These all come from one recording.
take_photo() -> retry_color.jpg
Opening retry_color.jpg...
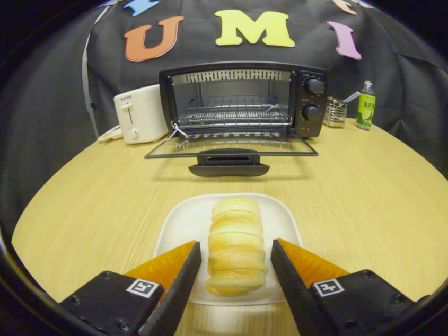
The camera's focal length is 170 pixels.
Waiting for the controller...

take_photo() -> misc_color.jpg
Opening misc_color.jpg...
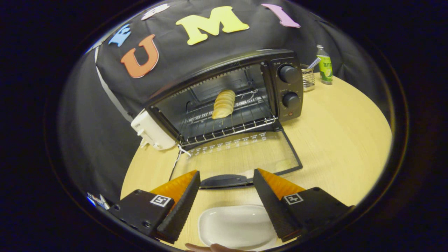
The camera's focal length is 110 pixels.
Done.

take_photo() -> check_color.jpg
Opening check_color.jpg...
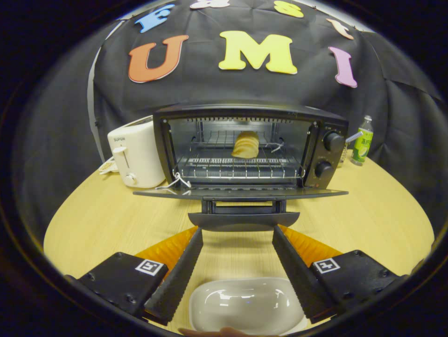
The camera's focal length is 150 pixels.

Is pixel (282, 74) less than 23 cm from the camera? No
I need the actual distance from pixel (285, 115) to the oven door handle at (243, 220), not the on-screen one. 16.8 cm
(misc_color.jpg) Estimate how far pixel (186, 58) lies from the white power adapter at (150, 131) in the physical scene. 46.0 cm
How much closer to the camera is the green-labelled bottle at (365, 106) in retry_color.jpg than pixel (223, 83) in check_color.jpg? 14.4 cm
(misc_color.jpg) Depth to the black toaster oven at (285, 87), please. 17.3 cm
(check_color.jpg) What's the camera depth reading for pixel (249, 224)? 13.9 cm
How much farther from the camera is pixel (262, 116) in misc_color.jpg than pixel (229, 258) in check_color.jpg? 7.2 cm
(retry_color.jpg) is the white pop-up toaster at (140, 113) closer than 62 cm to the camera Yes
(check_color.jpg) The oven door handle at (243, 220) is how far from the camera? 13.7 cm
